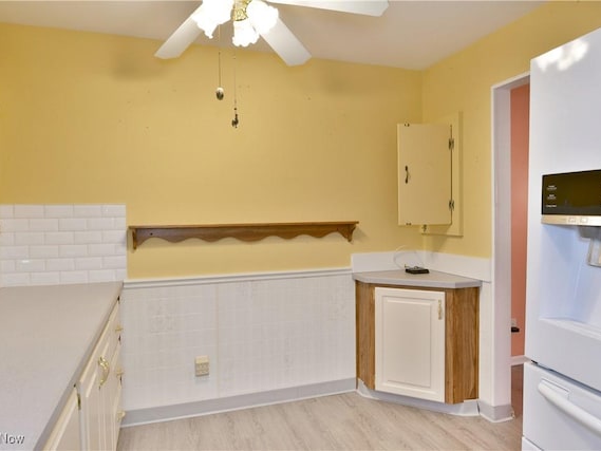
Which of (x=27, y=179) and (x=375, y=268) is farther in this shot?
(x=375, y=268)

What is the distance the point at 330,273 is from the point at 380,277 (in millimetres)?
357

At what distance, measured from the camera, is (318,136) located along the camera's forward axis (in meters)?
2.80

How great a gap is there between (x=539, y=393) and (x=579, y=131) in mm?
922

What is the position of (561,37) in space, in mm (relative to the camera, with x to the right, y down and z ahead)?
(1317, -949, 1988)

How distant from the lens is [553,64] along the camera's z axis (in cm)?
132

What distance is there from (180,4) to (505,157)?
6.72 feet

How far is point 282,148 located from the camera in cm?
272

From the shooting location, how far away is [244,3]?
1643mm

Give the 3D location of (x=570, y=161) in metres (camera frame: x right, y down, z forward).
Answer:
(0.86, -0.21, 1.25)

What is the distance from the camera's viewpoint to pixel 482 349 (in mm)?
2510

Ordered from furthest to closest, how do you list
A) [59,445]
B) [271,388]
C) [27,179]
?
[271,388], [27,179], [59,445]

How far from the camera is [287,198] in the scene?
2.74m

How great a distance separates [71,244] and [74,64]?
3.46ft

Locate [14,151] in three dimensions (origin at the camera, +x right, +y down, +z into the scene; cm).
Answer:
(-162, -42, 225)

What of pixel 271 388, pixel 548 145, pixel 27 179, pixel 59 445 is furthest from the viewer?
pixel 271 388

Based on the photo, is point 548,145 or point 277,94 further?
point 277,94

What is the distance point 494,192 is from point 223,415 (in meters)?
2.21

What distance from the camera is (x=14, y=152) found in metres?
2.25

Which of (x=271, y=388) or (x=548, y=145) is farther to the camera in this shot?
(x=271, y=388)

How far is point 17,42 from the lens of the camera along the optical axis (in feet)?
7.35

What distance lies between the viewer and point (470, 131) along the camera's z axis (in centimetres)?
261

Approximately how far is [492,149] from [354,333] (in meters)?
1.54
